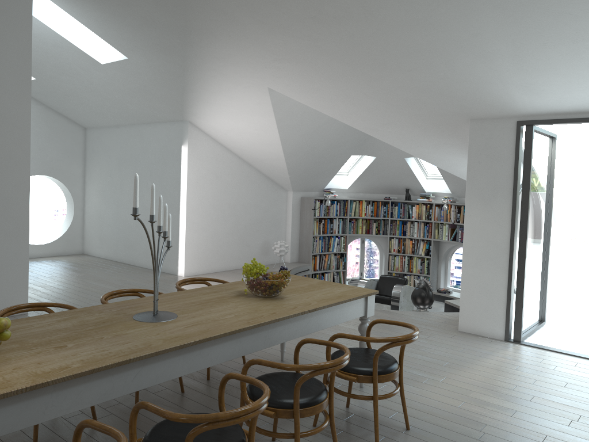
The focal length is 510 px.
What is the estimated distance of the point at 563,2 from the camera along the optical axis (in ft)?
12.7

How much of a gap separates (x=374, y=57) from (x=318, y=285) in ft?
8.20

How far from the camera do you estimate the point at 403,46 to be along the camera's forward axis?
16.3 ft

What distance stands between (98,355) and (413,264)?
365 inches

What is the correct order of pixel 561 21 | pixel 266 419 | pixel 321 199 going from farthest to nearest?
1. pixel 321 199
2. pixel 561 21
3. pixel 266 419

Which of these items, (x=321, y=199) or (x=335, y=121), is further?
(x=321, y=199)

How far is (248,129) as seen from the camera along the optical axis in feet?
26.4

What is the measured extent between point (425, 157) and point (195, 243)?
4.09 m

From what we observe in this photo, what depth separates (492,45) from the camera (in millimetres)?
4568

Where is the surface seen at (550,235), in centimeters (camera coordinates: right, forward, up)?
(314, 626, -36)

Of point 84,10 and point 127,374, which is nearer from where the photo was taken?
point 127,374

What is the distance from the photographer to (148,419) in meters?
3.47

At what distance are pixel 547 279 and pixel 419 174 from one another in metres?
4.67

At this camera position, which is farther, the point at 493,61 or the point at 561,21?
the point at 493,61

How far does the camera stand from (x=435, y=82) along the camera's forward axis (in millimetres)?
5366

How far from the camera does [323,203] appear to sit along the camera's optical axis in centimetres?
1072

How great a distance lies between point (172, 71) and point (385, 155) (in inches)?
189

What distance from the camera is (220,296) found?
12.2 feet

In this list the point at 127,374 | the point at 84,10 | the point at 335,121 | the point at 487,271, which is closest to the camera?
the point at 127,374

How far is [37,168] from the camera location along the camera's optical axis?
9.89 m

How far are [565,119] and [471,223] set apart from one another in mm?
1452

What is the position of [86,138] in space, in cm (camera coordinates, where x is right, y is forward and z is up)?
(-432, 1058, 140)

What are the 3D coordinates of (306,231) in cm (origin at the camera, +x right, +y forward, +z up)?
(24, 1058, -54)
